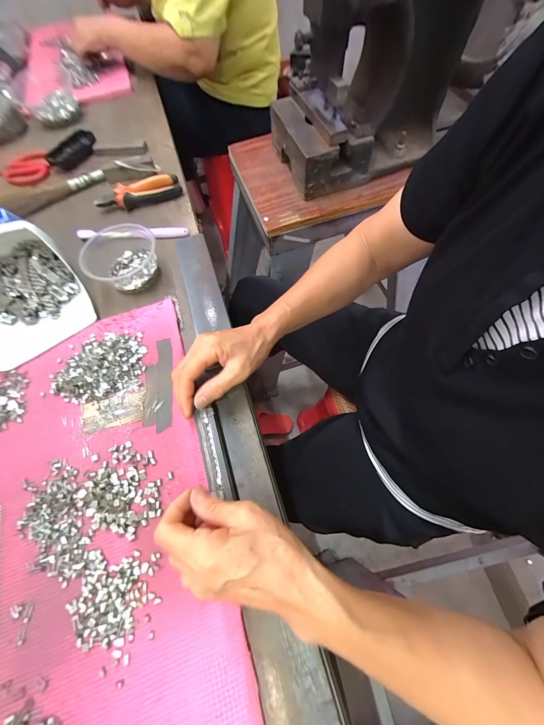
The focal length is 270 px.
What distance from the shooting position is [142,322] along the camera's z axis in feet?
1.260

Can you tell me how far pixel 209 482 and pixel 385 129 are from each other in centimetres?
68.2

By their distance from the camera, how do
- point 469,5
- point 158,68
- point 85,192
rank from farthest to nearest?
1. point 158,68
2. point 85,192
3. point 469,5

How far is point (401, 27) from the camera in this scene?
39.9 cm

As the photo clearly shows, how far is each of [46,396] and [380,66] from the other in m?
0.726

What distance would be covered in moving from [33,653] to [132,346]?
30.8 centimetres

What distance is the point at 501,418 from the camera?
0.194m

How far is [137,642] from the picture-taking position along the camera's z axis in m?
0.242

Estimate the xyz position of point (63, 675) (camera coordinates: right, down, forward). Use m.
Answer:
(-0.182, 0.273, 0.237)

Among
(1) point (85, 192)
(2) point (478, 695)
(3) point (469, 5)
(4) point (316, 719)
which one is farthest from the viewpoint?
(1) point (85, 192)

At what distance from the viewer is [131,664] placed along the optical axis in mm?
237

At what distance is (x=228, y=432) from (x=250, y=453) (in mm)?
37

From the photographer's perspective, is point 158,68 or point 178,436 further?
point 158,68

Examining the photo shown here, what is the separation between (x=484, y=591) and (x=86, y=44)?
193.9 cm

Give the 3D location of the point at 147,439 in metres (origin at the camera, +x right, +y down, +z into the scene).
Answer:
(-0.145, 0.090, 0.317)

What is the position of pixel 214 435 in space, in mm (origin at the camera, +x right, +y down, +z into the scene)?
(-63, 80, 298)

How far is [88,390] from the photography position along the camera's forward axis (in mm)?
339

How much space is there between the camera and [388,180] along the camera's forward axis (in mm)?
540

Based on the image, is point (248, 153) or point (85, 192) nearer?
point (85, 192)

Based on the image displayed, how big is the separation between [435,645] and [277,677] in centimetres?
14.2

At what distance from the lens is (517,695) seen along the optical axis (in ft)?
0.584

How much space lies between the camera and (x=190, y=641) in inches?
9.53

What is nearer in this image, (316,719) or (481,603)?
(316,719)
